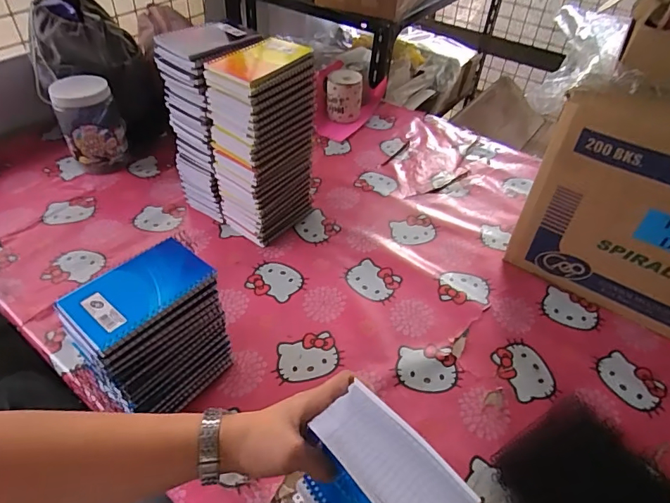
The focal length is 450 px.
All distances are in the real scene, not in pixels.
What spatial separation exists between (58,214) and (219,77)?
413 mm

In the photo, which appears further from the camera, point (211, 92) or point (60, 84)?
point (60, 84)

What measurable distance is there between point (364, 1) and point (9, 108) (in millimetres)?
794

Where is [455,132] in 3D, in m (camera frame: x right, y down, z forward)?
(0.279, -0.274, 1.048)

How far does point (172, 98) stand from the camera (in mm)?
678

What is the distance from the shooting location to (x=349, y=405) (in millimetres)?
390

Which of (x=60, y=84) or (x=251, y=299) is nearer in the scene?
(x=251, y=299)

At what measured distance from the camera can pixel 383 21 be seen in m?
1.06

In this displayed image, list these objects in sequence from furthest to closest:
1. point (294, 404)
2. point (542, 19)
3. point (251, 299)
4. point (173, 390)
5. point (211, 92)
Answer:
point (542, 19)
point (251, 299)
point (211, 92)
point (173, 390)
point (294, 404)

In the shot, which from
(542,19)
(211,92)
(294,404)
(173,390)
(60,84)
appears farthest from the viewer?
(542,19)

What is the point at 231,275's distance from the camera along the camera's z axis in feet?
2.31

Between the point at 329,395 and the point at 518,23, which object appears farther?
the point at 518,23

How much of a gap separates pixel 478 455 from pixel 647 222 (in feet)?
1.18

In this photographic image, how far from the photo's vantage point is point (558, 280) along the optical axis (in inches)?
27.67

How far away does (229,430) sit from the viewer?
0.38 metres

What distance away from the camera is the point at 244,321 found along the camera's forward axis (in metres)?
0.64

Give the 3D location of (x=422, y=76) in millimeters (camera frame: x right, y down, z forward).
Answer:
(258, -515, 1335)

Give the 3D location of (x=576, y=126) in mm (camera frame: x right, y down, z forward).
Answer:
(294, -152, 553)

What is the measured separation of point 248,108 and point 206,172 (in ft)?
0.62

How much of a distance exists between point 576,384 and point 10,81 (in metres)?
1.14

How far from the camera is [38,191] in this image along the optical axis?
0.82 meters

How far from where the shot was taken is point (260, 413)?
39.0 centimetres

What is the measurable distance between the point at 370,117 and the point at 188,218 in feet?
1.67
